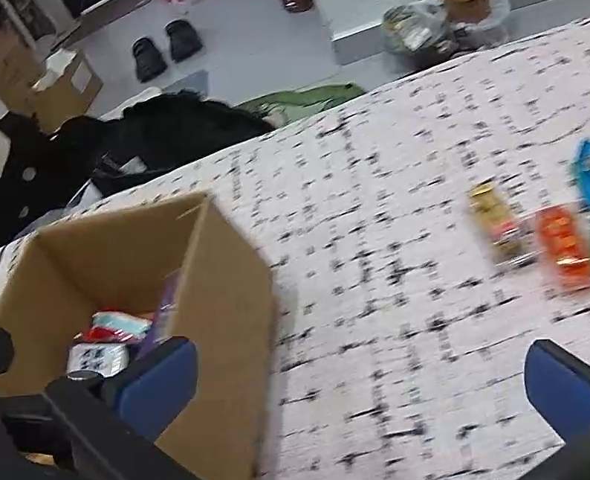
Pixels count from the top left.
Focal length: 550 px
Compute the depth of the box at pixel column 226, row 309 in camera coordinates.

The camera is 29.6 cm from the box at pixel column 226, row 309.

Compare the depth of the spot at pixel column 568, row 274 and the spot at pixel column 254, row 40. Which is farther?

The spot at pixel column 254, row 40 is further.

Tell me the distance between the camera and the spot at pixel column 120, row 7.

Somewhere near 270.3 cm.

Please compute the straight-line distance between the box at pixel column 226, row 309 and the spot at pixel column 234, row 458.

Around 7.9 cm.

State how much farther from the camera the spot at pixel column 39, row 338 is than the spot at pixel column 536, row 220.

Estimated 5.5 cm.

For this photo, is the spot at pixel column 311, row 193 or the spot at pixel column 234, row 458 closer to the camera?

The spot at pixel column 234, row 458 is nearer the lens.

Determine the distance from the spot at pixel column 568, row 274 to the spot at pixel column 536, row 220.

I get 4.9 cm.

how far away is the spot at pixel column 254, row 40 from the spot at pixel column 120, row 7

About 140.0 cm, straight-line.

